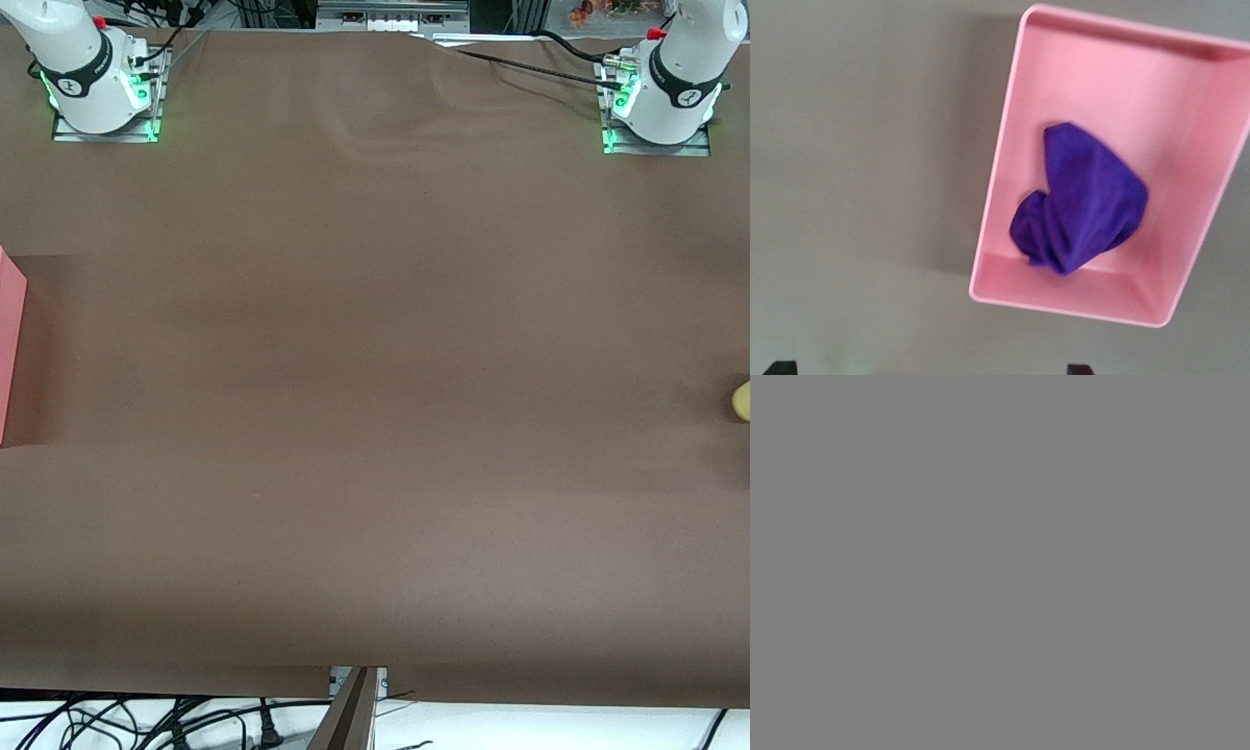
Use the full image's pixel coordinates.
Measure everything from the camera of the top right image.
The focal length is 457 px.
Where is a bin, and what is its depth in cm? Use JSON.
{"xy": [1229, 147], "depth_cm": 45.9}
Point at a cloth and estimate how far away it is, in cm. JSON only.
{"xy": [1082, 212], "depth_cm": 52.8}
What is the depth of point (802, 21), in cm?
50.2
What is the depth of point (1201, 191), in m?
0.497
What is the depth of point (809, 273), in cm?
63.8
